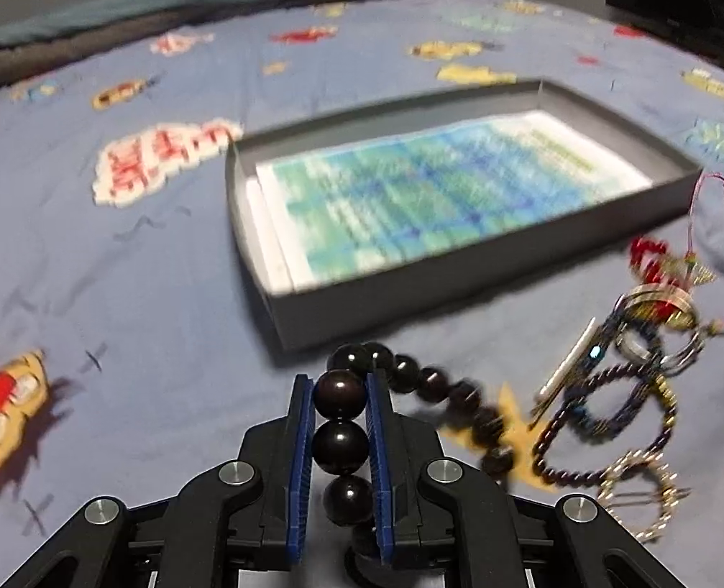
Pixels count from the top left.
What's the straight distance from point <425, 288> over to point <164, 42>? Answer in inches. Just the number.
36.0
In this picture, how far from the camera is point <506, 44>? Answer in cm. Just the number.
59.2
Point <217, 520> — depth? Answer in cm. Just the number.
6.2
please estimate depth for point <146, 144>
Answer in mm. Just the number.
389
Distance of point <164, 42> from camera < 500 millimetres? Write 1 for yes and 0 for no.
0
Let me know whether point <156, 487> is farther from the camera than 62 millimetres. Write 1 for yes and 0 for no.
1
